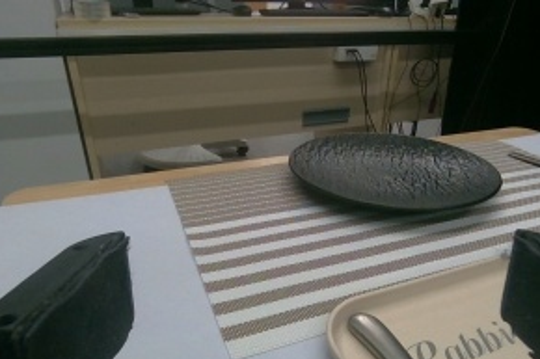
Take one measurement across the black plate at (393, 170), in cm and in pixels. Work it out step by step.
Physical size ~ 20.0 cm
Opposite edges: (288, 163), (502, 182)
Size in pixels = sqrt((502 - 288)**2 + (182 - 163)**2) = 215 px
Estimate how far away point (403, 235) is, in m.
0.328
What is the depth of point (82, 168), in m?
1.337
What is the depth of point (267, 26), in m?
1.205
